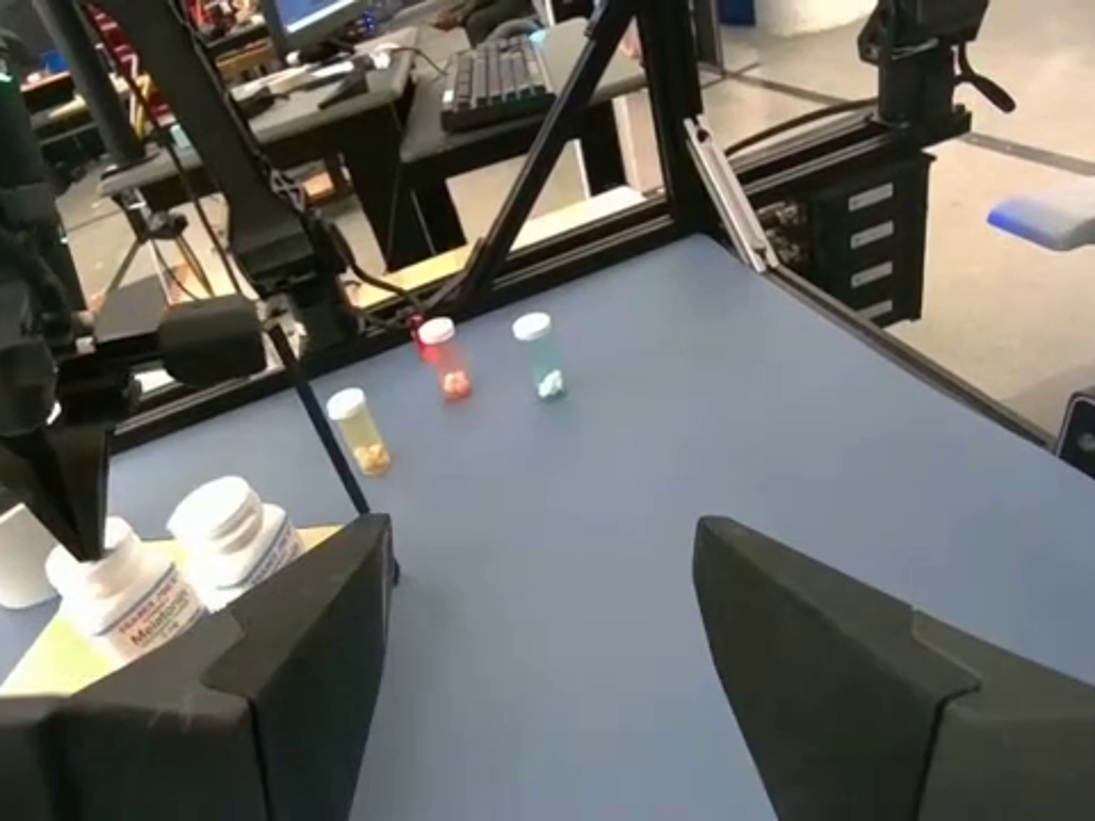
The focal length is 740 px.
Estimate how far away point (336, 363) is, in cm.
70.1
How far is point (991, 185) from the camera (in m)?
2.146
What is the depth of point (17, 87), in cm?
27.7
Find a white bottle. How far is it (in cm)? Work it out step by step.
Position in the image: (236, 534)
Edges: (188, 563), (274, 504)
Size in pixels = √((274 − 188)² + (563 − 504)²) = 104 px
Physical size ≈ 4.8 cm
Distance = focal length × physical size / size in pixels = 740 × 4.8 / 104 = 34.2 cm
